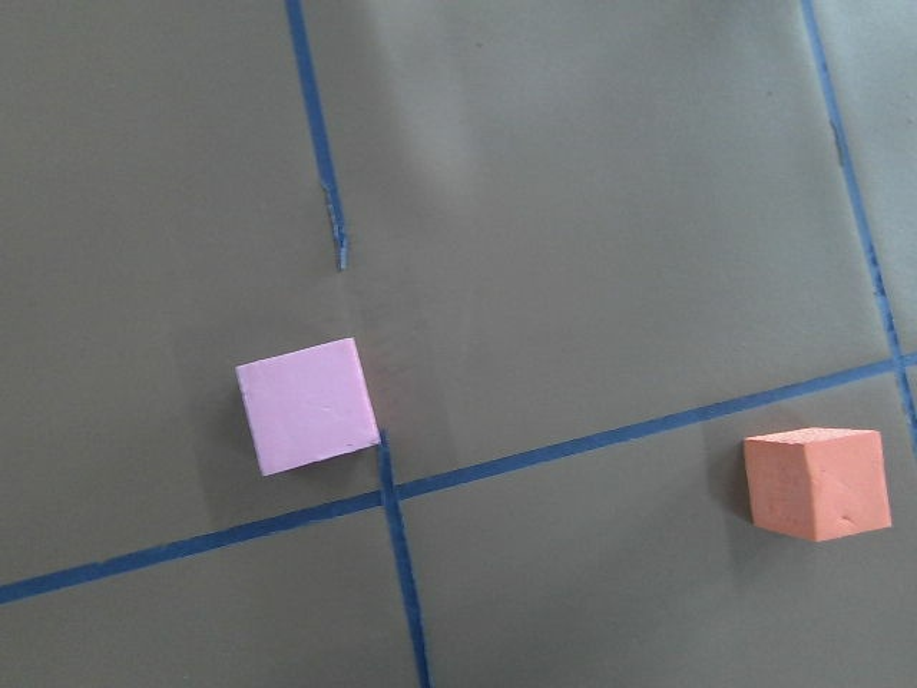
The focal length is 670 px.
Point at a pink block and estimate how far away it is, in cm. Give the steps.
Pixel: (307, 400)
Edge pixels: (249, 421), (366, 391)
Apparent size = sqrt((366 - 249)^2 + (421 - 391)^2) = 121 px
Real size: about 6.2 cm
Depth = focal length * real size / apparent size = 670 * 6.2 / 121 = 34.3 cm
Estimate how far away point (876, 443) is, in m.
0.43
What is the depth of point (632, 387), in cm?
45.7
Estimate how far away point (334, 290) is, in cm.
42.0
